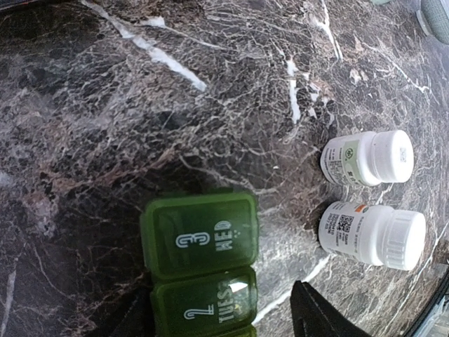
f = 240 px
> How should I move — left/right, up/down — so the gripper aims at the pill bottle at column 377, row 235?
Right: 0.074m, up: 0.019m
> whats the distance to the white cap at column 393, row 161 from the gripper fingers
0.096m
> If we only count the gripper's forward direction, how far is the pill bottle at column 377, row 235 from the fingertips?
0.012m
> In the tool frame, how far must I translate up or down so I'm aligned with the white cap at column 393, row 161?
Up: 0.054m
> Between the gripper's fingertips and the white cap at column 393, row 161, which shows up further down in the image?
The gripper's fingertips
